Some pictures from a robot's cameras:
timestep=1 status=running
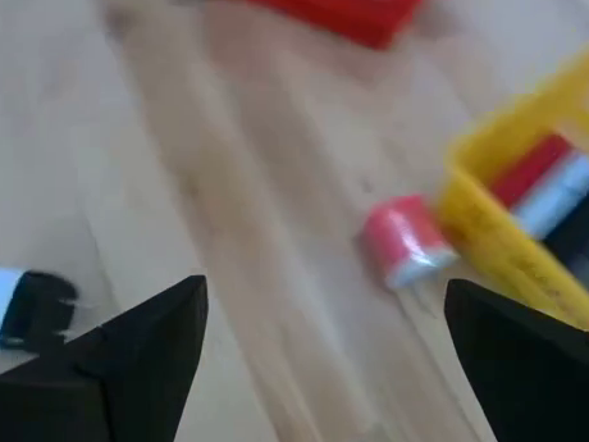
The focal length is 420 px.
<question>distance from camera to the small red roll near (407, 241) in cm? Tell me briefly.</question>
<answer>I'd say 18.4 centimeters.</answer>
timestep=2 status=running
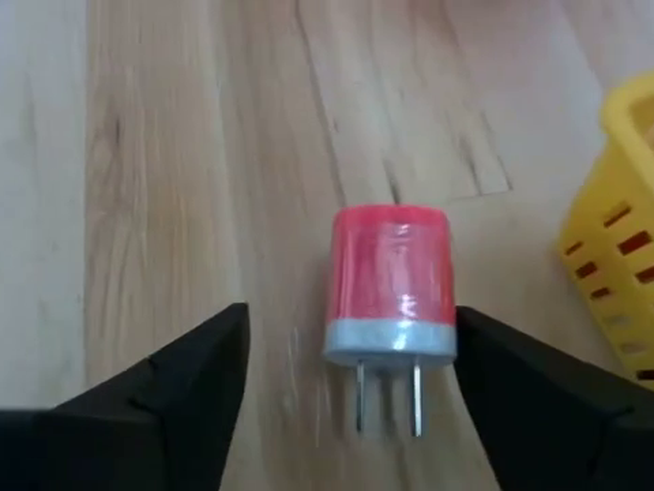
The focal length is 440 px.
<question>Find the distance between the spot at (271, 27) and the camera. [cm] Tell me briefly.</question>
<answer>The camera is 15.9 centimeters from the spot at (271, 27).</answer>
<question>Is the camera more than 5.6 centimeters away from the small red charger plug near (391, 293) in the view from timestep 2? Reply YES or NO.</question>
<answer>YES.</answer>
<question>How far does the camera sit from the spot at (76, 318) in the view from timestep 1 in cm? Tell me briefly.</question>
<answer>18.7 centimeters, roughly.</answer>
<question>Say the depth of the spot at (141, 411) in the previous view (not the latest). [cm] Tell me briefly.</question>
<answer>That's 7.0 centimeters.</answer>
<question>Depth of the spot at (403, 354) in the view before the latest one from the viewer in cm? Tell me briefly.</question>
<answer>The spot at (403, 354) in the view before the latest one sits about 19.4 centimeters away.</answer>
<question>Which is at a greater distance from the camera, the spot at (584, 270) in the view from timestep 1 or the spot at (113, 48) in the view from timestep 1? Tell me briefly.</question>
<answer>The spot at (113, 48) in the view from timestep 1 is the farther one.</answer>
